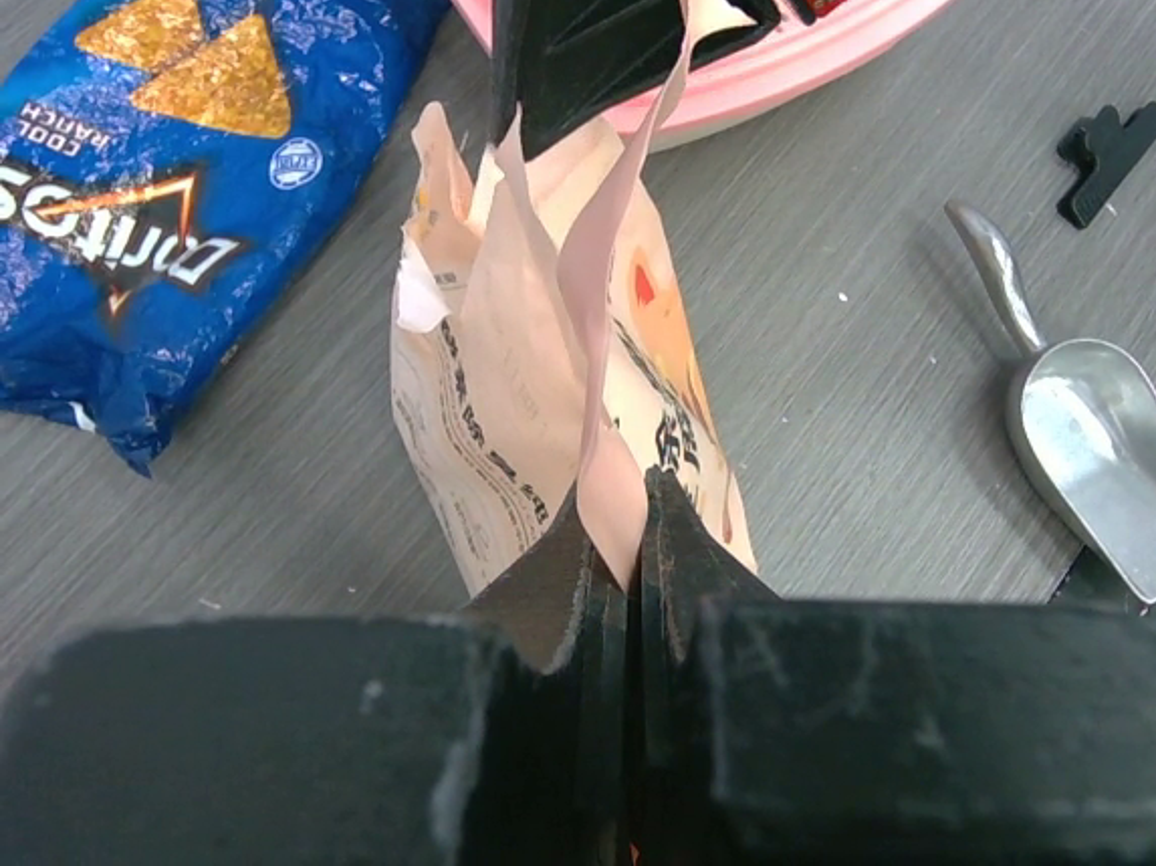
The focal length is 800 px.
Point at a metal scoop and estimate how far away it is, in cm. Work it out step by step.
Pixel: (1092, 430)
Opposite edges: (1007, 424), (1135, 360)
Span in pixels = √((1135 - 1007)² + (424 - 360)²) = 143 px
Actual span ≈ 7.8 cm
Depth = focal length × actual span / span in pixels = 800 × 7.8 / 143 = 43.6 cm
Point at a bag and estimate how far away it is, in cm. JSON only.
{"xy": [535, 380], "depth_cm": 16.1}
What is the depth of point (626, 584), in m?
0.091
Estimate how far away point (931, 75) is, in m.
0.492
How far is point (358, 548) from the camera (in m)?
0.397
